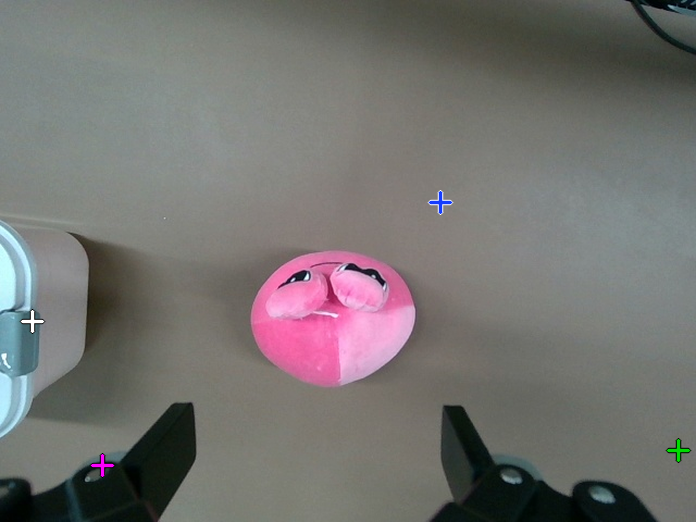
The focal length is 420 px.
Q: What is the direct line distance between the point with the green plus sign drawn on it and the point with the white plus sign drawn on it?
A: About 811 mm, straight-line.
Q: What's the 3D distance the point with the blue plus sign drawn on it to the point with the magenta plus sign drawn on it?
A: Estimated: 490 mm.
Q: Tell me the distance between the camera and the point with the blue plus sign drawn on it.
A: It's about 547 mm away.
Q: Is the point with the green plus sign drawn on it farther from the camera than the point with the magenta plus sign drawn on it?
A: yes
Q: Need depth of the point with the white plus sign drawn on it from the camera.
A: 406 mm.
